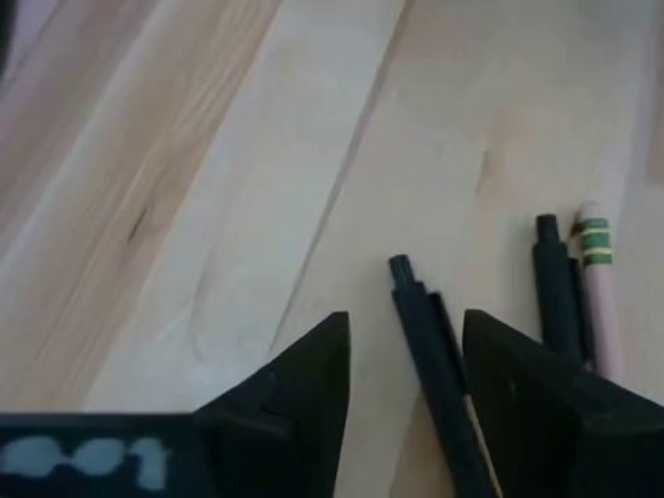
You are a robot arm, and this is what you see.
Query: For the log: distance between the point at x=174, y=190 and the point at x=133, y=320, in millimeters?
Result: Around 43mm
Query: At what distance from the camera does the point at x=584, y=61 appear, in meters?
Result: Around 0.157m
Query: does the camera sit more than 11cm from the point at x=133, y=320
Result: Yes
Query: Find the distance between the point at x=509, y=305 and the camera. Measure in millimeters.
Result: Around 131mm
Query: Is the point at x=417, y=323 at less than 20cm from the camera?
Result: Yes
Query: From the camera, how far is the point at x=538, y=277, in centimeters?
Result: Around 12.8cm
